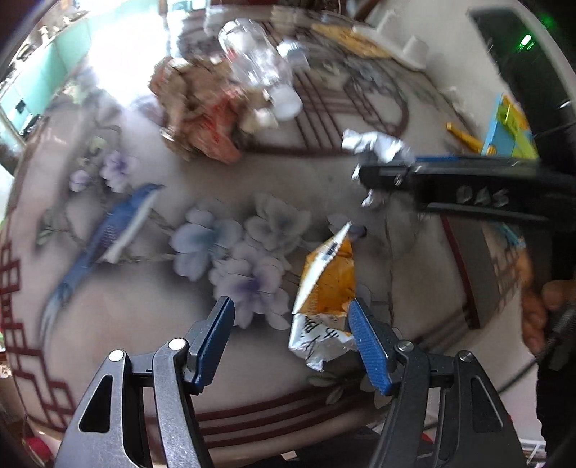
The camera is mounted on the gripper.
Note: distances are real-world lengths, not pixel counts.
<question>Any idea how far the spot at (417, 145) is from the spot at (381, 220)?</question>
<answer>15.3 cm</answer>
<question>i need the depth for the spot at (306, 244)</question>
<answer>17.5 cm</answer>
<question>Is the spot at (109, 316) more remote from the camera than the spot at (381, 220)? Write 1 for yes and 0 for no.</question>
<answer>0</answer>
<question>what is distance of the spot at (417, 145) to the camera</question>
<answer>24.8 cm</answer>
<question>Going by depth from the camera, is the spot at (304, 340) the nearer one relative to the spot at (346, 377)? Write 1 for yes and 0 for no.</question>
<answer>1</answer>
